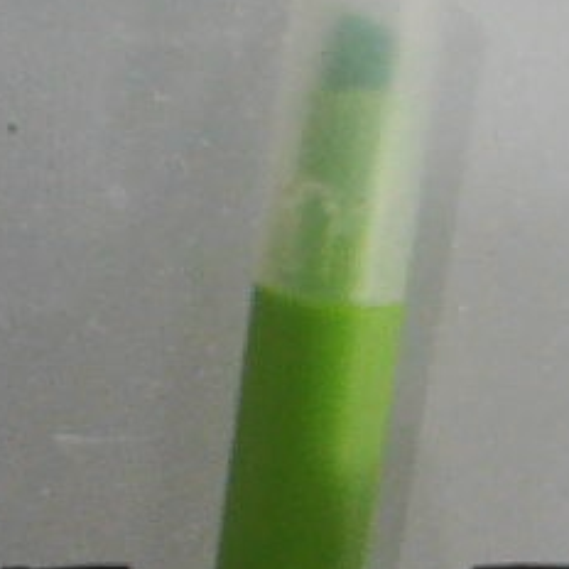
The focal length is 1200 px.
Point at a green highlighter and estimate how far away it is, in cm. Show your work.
Position in the image: (317, 388)
Endpoints: (236, 428), (384, 448)
Size in the image = √((384 − 236)² + (448 − 428)²) = 149 px
Actual size ≈ 1.5 cm
Depth = focal length × actual size / size in the image = 1200 × 1.5 / 149 = 12.1 cm
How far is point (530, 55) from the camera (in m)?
0.121
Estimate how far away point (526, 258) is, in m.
0.124
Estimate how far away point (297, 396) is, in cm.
11.4
